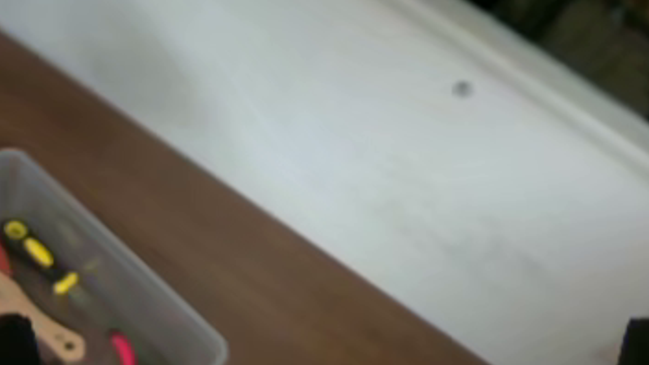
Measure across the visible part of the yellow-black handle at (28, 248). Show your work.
True size ~ 10.3 cm
Edge pixels: (3, 223), (71, 290)
Size in pixels = sqrt((71 - 3)**2 + (290 - 223)**2) = 95 px
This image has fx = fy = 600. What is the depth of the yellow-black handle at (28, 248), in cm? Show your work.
Distance from the camera = focal length * true size / size in pixels = 600 * 10.3 / 95 = 65.1 cm
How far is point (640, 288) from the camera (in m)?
0.675
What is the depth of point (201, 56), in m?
0.745
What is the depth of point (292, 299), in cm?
76.4
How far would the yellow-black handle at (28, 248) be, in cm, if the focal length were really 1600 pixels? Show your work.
Distance from the camera = focal length * true size / size in pixels = 1600 * 10.3 / 95 = 173.5 cm
